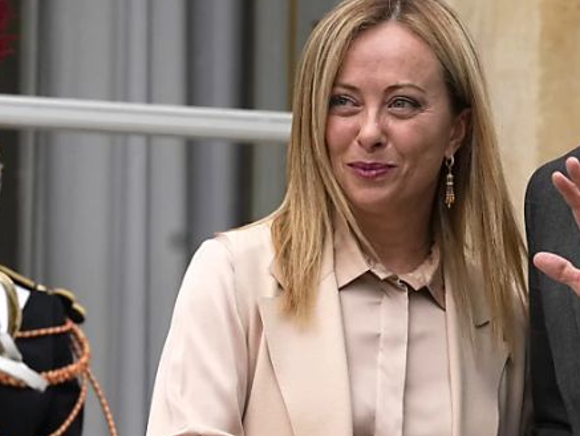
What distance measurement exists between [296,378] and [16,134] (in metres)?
3.77

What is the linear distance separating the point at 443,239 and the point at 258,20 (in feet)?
12.0

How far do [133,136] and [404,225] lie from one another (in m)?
3.54

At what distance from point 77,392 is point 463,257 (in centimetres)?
190

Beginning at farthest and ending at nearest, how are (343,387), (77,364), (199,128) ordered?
1. (199,128)
2. (77,364)
3. (343,387)

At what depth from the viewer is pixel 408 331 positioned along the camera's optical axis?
24.7 ft

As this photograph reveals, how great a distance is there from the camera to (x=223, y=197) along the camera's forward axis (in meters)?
11.3

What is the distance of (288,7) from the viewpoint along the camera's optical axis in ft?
37.3

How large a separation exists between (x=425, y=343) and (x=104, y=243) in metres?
3.66

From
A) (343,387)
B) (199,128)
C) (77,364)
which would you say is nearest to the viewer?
(343,387)

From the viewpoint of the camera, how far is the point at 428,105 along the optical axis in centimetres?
753

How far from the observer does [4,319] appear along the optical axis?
8.88 m

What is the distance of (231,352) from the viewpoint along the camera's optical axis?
7.27m

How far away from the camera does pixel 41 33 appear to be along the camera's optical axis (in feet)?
36.3

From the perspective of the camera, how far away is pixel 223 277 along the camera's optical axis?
7350 millimetres

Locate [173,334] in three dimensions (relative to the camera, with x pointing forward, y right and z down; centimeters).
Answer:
(737, -17, 17)

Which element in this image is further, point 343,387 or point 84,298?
point 84,298

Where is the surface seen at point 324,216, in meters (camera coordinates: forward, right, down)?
(7.52, 0.05, 0.00)

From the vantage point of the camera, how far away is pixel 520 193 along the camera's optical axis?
10892 millimetres

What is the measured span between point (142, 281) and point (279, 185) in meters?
0.38

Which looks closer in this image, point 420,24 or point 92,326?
point 420,24

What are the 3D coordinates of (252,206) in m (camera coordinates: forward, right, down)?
(11.34, -0.08, -0.02)

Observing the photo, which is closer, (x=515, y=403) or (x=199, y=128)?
(x=515, y=403)
